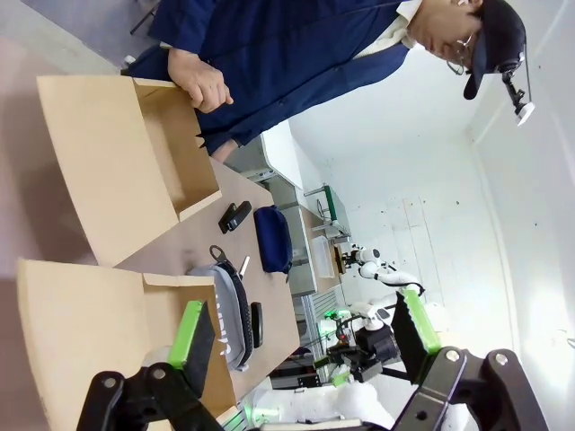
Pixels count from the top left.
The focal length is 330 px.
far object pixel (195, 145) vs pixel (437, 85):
Pixel (437, 85)
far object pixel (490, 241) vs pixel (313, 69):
Pixel (490, 241)
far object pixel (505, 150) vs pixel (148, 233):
Pixel (505, 150)
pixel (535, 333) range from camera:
241 centimeters
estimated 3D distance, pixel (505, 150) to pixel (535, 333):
189 centimeters
